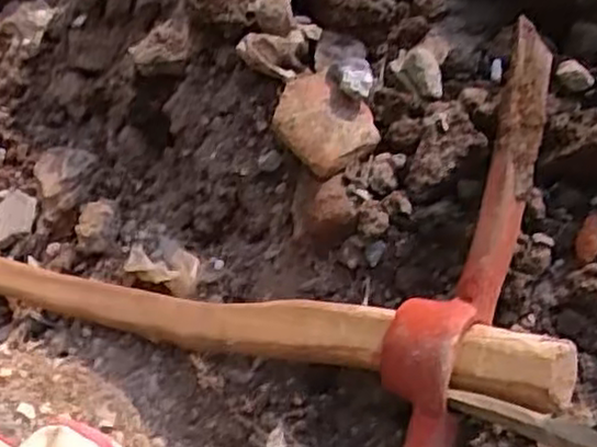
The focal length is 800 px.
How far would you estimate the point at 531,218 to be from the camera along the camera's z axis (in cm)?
56.8

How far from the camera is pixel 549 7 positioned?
645 mm

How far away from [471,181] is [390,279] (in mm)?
95

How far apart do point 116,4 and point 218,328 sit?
0.45 m

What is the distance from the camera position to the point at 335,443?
605 millimetres

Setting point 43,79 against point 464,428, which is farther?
point 43,79

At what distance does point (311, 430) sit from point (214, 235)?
202mm

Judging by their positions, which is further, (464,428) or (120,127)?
(120,127)

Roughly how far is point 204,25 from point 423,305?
1.143 ft

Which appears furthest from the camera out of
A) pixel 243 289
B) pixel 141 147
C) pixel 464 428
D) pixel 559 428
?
pixel 141 147

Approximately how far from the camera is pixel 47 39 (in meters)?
0.96

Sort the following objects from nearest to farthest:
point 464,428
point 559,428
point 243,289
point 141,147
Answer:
point 559,428
point 464,428
point 243,289
point 141,147

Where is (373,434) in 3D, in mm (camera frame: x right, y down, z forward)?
(56, 157, 592)

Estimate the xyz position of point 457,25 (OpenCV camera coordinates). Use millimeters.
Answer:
(136, -171, 692)

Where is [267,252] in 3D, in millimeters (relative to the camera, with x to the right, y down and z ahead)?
(-27, 25, 679)

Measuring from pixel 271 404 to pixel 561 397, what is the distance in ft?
0.78

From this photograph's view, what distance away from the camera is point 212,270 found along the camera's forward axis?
69.4cm

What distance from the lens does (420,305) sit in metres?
0.52

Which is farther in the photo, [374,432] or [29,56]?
[29,56]

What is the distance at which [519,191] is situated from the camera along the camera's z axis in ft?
1.75

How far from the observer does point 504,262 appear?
1.696 feet

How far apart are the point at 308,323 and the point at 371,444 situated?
11.2 cm

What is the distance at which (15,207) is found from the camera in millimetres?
879
